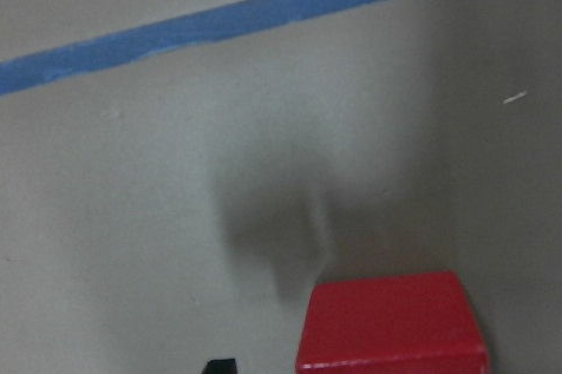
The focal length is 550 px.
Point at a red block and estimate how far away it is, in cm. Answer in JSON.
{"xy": [393, 363], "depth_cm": 13.9}
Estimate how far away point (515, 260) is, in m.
0.184
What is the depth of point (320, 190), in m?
0.180
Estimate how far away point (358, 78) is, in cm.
17.2
